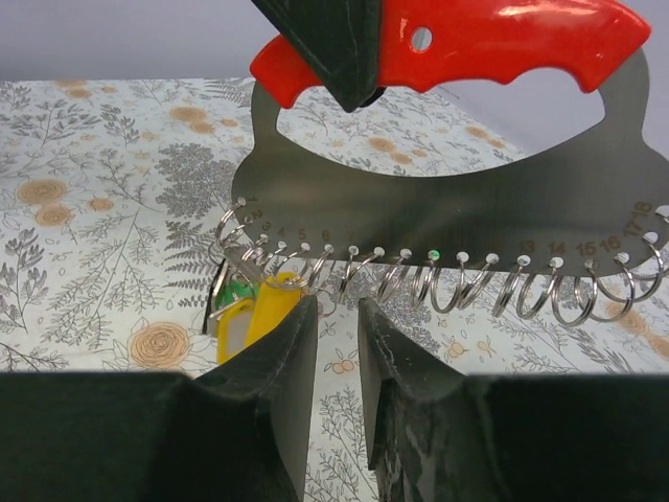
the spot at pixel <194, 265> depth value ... 346 mm.
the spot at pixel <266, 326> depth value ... 171 mm.
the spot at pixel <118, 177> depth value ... 413 mm.
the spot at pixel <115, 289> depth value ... 313 mm.
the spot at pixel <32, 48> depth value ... 548 mm.
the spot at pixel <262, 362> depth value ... 85 mm.
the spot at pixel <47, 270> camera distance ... 313 mm.
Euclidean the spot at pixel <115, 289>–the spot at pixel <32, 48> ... 456 mm.
